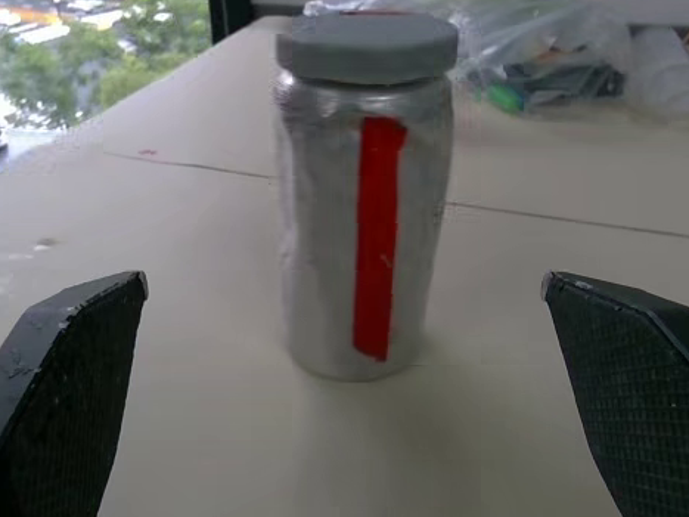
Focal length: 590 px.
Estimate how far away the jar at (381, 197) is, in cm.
17.1
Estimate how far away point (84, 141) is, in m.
0.382
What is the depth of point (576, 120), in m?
0.396
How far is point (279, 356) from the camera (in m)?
0.207
